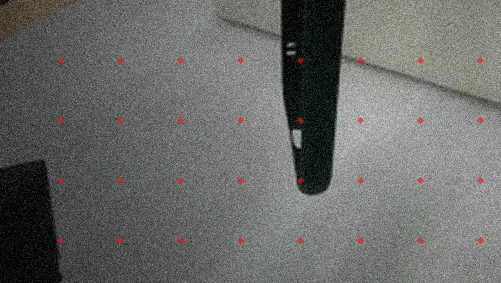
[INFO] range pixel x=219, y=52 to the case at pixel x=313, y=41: 0.234 m.
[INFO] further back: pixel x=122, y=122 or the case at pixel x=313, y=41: Pixel x=122, y=122.
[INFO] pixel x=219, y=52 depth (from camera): 0.369 m.
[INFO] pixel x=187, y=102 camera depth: 0.327 m.
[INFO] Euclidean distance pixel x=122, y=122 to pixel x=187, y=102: 0.045 m.
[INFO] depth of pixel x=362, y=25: 0.321 m.
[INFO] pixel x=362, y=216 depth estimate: 0.252 m.
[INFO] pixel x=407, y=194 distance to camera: 0.262 m.
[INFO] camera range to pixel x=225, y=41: 0.379 m.
